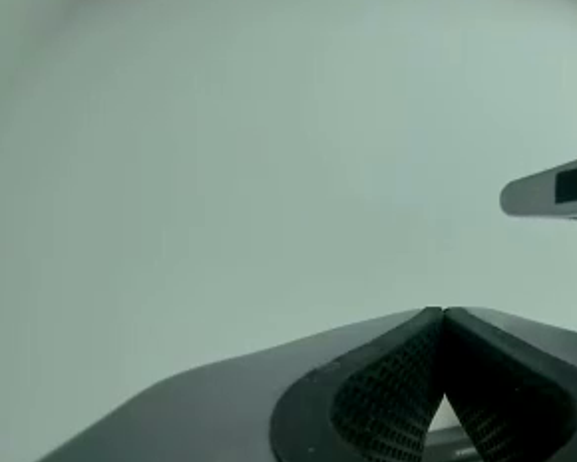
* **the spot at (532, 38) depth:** 55 cm.
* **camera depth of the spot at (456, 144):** 49 cm.
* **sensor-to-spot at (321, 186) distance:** 53 cm.
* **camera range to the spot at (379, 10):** 67 cm.
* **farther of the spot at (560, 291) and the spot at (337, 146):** The spot at (337, 146).
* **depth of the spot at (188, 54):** 73 cm.
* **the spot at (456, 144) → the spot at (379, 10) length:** 49 cm.
